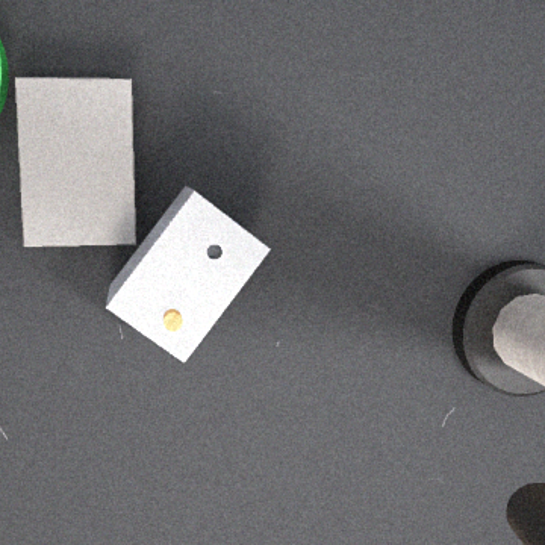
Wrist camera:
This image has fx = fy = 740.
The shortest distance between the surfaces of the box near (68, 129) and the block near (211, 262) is 4 millimeters.
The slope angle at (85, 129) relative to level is 0 degrees.
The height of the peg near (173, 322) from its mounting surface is 10 millimeters.
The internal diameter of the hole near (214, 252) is 8 millimeters.
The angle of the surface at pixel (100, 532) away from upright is 90 degrees.
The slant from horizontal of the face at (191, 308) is 0 degrees.
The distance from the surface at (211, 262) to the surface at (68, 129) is 112 millimeters.
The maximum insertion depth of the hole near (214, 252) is 15 millimeters.
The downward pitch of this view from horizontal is 76 degrees.
